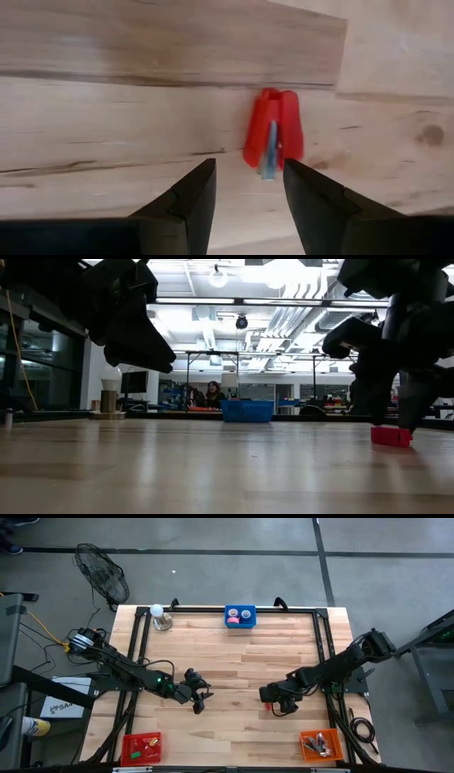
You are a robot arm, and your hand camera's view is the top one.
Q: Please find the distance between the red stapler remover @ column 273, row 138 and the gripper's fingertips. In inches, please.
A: 0.6
